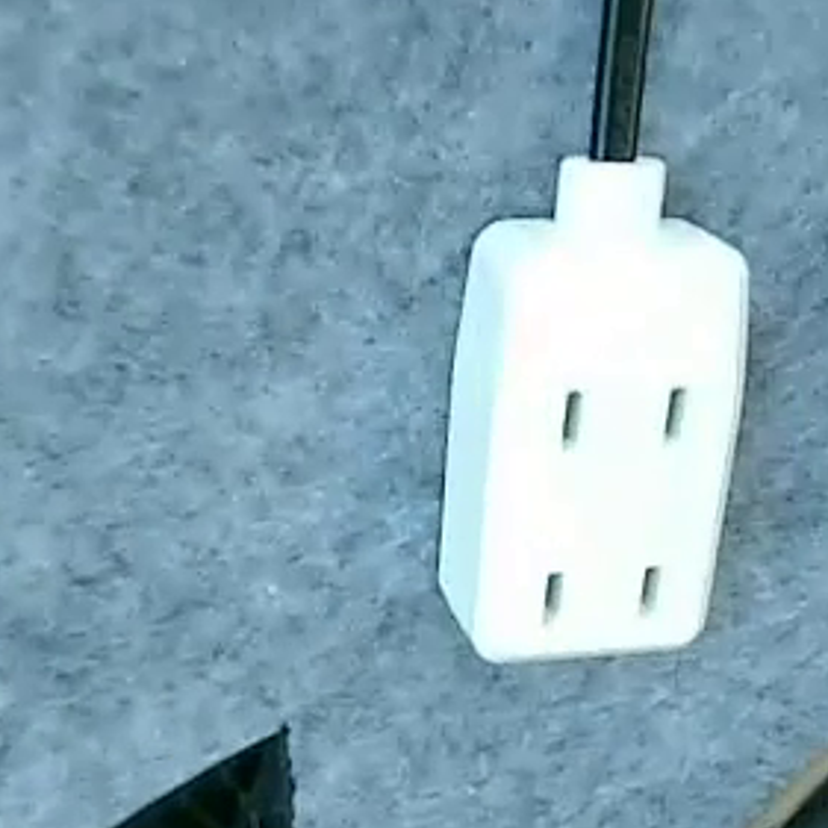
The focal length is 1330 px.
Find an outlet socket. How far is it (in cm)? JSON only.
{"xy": [593, 437], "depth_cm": 14.5}
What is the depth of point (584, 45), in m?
0.141
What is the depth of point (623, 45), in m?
0.139
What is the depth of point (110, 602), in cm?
16.9
